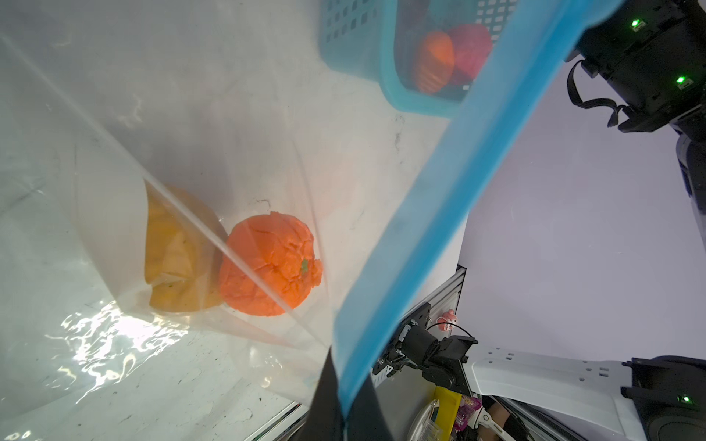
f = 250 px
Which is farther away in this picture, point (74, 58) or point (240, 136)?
point (240, 136)
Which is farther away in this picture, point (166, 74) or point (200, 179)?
point (200, 179)
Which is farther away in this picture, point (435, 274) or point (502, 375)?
point (435, 274)
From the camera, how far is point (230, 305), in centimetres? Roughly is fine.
17
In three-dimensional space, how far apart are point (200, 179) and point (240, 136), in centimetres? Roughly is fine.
4
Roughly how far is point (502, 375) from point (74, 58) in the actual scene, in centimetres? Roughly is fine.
52
